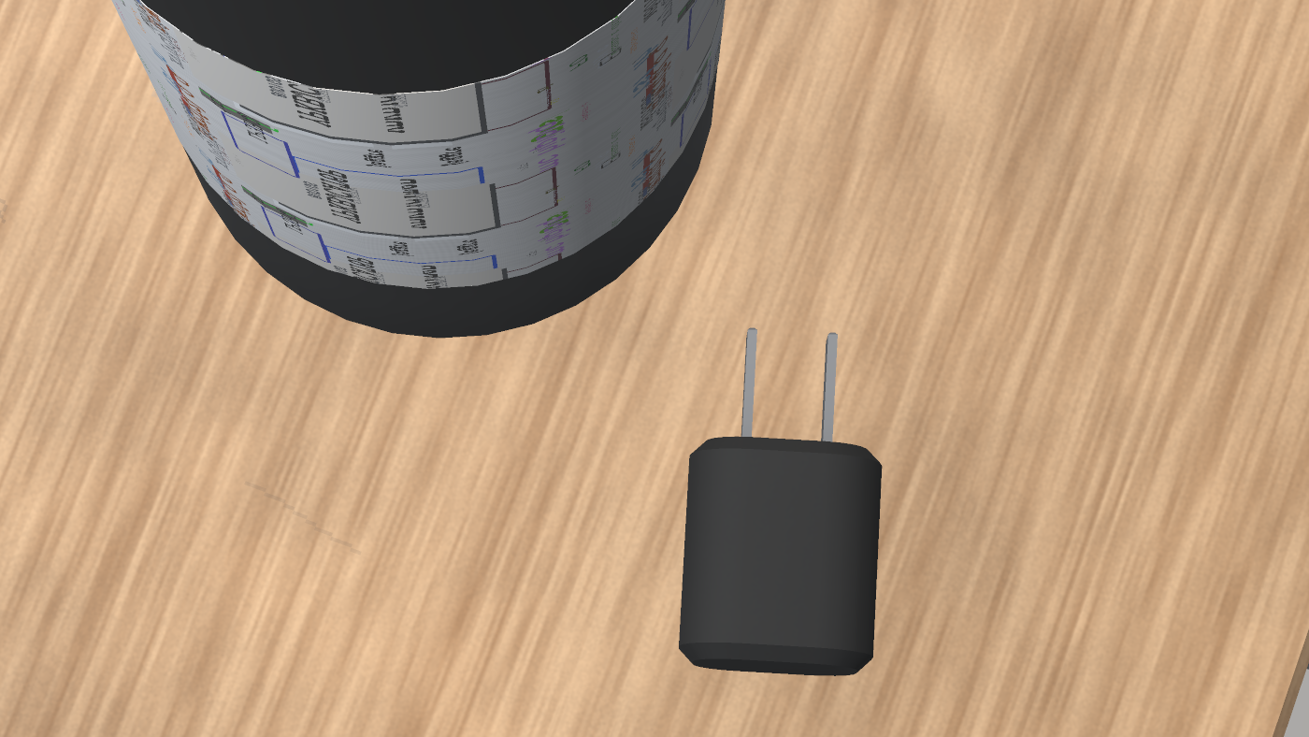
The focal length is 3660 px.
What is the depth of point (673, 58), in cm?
49.1
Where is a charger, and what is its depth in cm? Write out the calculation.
Pixel: (781, 547)
Edge pixels: (688, 496), (879, 507)
Size in the image = sqrt((879 - 688)^2 + (507 - 496)^2) = 191 px
Actual size: about 3.0 cm
Distance from the camera = focal length * actual size / size in the image = 3660 * 3.0 / 191 = 57.5 cm
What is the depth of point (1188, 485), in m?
0.589
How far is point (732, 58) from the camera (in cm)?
60.1
